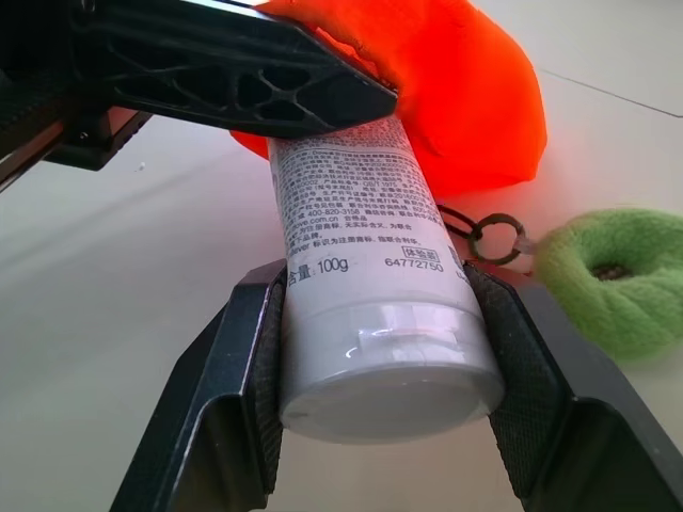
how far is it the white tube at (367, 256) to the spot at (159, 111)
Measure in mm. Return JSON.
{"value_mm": 60}
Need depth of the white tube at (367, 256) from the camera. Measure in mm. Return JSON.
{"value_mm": 79}
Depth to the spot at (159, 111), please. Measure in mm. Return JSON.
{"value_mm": 97}
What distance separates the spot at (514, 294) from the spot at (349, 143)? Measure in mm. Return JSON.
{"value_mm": 58}
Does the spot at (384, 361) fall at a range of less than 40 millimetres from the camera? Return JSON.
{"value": false}
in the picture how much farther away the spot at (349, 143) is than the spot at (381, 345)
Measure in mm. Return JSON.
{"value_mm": 44}
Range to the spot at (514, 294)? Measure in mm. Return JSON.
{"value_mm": 73}
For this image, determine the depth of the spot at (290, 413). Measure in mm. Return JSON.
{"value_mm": 70}
